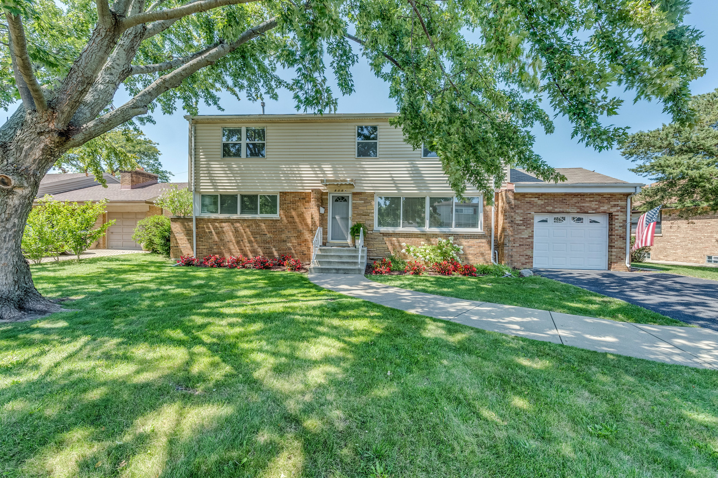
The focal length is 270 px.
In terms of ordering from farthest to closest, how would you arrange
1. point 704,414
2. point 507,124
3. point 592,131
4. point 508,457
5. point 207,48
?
point 207,48 → point 507,124 → point 592,131 → point 704,414 → point 508,457

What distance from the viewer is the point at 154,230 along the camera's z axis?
12.8m

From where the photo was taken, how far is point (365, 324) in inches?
164

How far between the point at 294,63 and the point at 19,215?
17.3 ft

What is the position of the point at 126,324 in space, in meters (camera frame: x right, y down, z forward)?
(-3.40, 1.25, 4.01)

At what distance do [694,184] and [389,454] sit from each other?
735 inches

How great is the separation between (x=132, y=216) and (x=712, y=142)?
2986cm

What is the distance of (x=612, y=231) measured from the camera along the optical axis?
9.70 metres

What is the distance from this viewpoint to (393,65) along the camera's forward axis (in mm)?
6160

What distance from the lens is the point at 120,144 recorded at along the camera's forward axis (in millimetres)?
15062

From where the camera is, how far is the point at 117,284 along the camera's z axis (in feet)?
21.6

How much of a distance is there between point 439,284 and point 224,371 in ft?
19.1

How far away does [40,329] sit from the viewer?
12.3ft

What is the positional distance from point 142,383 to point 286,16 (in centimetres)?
523

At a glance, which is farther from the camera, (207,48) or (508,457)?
(207,48)

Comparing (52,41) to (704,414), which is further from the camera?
(52,41)

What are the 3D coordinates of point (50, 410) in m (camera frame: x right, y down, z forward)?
(-2.42, 1.35, 2.15)

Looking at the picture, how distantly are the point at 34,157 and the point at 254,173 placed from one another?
21.7 ft

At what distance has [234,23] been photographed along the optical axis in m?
5.36

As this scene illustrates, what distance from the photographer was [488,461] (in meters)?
1.79

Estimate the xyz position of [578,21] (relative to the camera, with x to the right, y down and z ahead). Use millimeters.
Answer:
(2776, -2745, 3467)

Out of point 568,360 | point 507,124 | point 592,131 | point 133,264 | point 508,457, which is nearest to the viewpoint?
point 508,457
